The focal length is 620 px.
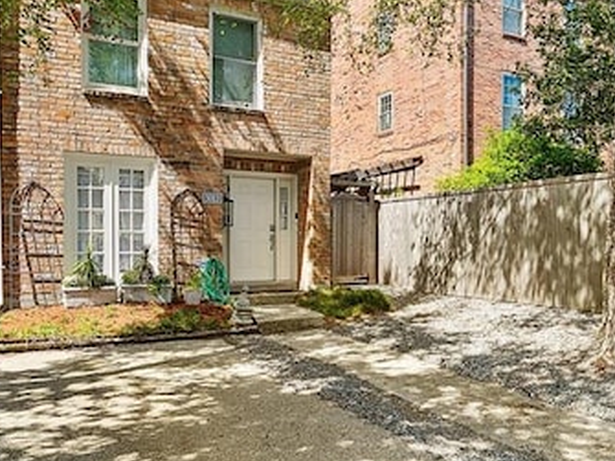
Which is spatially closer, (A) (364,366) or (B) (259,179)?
(A) (364,366)

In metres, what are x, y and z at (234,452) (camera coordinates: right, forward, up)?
(-0.46, 3.89, -1.41)

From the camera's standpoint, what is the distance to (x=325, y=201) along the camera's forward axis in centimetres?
1115

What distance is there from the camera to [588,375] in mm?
5482

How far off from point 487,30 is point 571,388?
37.7ft

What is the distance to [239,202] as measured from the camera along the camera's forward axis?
11.0 m

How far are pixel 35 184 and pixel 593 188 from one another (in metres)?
7.92

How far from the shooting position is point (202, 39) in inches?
408

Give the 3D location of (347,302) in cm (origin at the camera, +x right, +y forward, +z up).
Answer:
(66, 980, -115)

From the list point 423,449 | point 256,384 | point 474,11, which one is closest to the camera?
point 423,449

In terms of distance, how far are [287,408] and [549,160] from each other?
29.3 ft

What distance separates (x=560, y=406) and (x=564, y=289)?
13.8ft

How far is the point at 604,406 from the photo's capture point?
4.68 m

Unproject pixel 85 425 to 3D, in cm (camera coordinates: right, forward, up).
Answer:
(-158, 450, -140)

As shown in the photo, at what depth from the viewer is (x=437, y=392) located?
210 inches

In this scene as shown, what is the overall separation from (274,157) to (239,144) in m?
0.74

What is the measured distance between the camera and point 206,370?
6.26 metres

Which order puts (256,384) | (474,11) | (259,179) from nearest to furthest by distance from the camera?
(256,384) → (259,179) → (474,11)

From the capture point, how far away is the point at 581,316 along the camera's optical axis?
8.07 m

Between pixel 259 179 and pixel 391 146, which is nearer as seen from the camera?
pixel 259 179

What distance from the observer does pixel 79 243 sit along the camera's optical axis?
9.61 meters

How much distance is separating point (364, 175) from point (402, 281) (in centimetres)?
405

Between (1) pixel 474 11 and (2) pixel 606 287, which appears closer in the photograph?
(2) pixel 606 287
